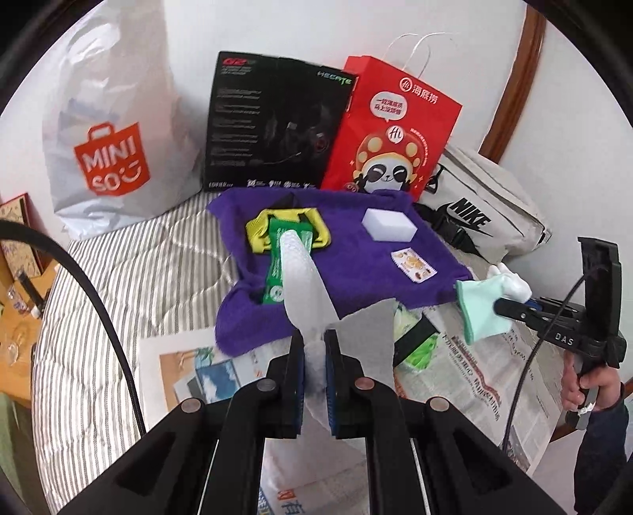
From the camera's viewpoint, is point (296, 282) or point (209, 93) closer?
point (296, 282)

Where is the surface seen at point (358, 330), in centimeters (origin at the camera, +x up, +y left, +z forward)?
(-2.9, -2.4, 12.4)

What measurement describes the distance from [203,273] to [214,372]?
0.387ft

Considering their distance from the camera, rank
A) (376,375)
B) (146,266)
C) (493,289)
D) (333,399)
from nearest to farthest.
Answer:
(333,399) < (376,375) < (493,289) < (146,266)

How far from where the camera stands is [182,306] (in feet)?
0.74

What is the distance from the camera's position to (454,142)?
39.5 cm

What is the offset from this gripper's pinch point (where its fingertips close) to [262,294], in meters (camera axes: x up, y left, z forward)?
(0.016, 0.048, 0.095)

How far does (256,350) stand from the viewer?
0.22m

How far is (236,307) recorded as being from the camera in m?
0.20

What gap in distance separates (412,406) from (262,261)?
245 millimetres

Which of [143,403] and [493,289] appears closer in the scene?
[143,403]

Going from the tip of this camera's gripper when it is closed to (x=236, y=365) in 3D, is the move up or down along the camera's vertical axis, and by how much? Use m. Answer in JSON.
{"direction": "down", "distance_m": 0.047}

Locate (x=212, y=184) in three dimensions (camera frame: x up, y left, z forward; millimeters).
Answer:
(148, 164, 355)

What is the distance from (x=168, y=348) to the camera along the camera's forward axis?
7.52 inches

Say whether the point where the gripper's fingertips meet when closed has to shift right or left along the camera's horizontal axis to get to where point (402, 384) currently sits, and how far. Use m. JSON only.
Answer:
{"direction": "right", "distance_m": 0.094}

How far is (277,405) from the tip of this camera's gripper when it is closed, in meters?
0.06

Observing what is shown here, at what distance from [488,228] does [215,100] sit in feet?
1.84

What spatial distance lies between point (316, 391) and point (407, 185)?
472mm

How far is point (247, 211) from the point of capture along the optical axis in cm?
32.3

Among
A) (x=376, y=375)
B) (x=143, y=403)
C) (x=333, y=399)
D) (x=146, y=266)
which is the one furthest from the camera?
(x=146, y=266)

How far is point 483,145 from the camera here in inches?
22.01

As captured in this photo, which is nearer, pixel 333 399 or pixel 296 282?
pixel 333 399

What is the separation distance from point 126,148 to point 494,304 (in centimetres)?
43.8

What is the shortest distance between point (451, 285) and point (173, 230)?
1.300 ft

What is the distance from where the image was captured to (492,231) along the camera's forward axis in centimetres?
41.9

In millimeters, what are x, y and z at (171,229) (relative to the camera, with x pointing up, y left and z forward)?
(63, 197, 293)

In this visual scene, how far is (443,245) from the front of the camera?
0.37 m
